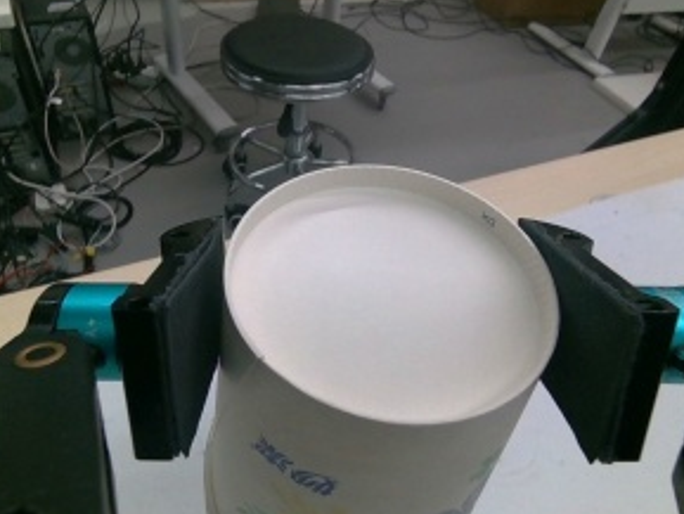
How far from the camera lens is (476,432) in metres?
0.07

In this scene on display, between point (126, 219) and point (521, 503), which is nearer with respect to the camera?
point (521, 503)

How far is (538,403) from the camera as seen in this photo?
0.28 metres

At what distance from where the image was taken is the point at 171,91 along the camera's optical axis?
5.395ft

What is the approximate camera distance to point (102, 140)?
142.8 cm

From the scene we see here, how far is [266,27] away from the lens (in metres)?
1.08

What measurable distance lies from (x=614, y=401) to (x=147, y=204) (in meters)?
1.35

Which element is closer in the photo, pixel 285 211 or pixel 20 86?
pixel 285 211

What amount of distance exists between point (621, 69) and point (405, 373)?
2.44m

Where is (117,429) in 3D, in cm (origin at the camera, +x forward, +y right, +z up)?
(24.0, -10.7, -8.2)

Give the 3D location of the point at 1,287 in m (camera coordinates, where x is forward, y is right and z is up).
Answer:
(1.088, -0.743, -0.067)

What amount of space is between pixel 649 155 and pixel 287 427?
1.777 ft

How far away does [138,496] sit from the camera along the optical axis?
224 millimetres

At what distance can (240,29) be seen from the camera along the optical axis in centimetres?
106.8

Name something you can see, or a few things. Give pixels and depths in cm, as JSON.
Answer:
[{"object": "paper cup", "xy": [379, 358], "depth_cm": 7.5}]

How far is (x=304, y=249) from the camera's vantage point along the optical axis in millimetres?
88

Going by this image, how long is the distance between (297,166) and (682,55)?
0.93 m

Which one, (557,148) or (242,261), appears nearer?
(242,261)
